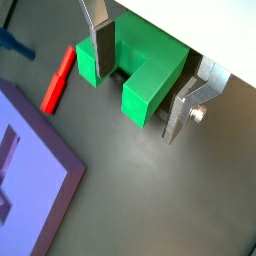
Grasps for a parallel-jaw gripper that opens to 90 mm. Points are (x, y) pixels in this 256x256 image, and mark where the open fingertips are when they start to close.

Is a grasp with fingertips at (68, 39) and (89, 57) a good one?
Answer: No

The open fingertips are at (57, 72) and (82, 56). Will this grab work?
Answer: No

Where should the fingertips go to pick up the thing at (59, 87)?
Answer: [[57, 67], [68, 97]]

